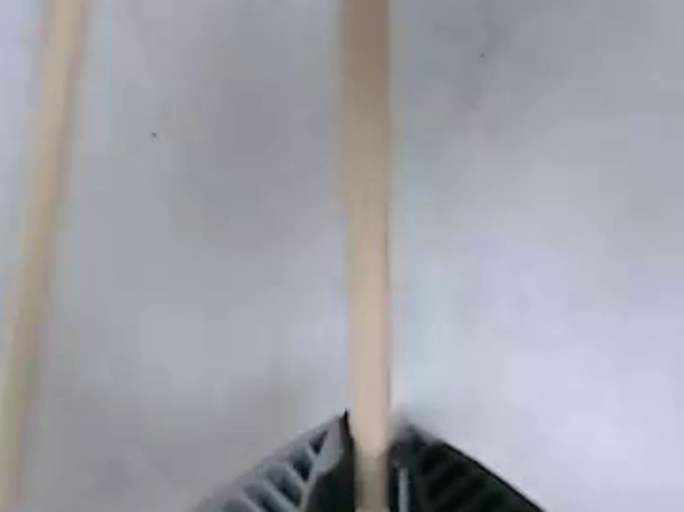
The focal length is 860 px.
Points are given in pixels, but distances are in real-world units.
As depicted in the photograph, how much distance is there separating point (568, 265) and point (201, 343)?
7.4 centimetres

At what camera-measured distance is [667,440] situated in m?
0.177

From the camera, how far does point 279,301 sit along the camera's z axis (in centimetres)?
16.8

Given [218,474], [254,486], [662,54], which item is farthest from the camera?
[218,474]

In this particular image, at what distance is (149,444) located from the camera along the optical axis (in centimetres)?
18.4

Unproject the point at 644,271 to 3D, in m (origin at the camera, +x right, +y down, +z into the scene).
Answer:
(0.058, 0.003, 0.162)

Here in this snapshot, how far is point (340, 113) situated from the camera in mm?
152

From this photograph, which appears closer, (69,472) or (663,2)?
(663,2)

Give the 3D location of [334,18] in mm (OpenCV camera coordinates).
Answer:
(-1, -39, 146)

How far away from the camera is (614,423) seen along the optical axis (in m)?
0.176

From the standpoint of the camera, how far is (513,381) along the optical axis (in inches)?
6.85

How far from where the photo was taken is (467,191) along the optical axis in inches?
6.16

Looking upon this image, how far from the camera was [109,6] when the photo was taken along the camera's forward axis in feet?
0.488

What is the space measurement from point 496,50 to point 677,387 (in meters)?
0.080

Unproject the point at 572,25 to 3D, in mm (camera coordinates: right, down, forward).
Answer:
(38, -38, 143)

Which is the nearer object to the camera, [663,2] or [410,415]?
[663,2]

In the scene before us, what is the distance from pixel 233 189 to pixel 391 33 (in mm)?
40

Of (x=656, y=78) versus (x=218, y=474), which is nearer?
(x=656, y=78)

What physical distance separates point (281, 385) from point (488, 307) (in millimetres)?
45

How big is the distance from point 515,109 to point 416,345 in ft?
0.167

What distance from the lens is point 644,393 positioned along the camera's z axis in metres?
0.173

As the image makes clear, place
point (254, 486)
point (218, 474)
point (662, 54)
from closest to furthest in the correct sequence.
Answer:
point (254, 486)
point (662, 54)
point (218, 474)
